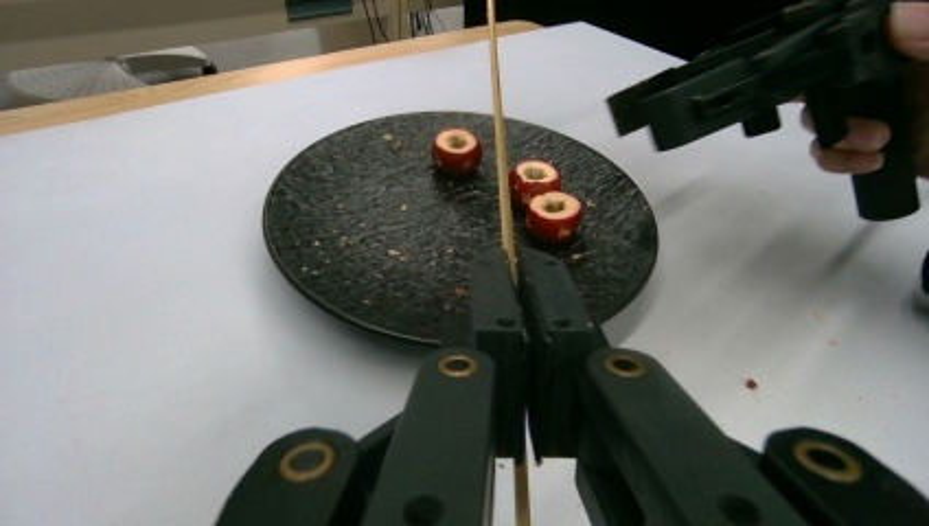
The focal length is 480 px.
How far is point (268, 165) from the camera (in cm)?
31.1
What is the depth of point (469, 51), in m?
0.51
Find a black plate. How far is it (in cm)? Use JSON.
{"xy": [377, 224], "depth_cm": 25.5}
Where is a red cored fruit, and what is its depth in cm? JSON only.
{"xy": [456, 147], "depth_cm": 29.9}
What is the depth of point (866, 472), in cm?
5.3
